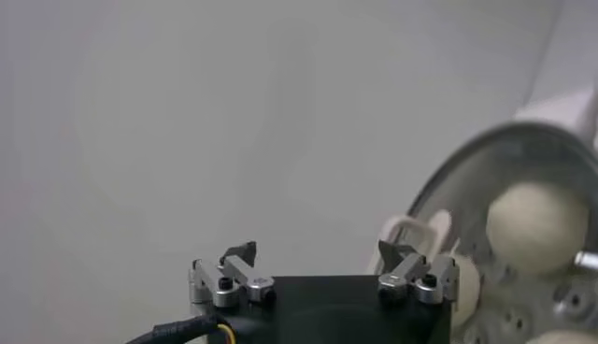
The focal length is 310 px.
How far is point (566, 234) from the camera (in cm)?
23.3
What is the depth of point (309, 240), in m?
0.587
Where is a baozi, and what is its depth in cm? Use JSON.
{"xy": [533, 225], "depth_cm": 23.9}
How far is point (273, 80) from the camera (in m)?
0.574
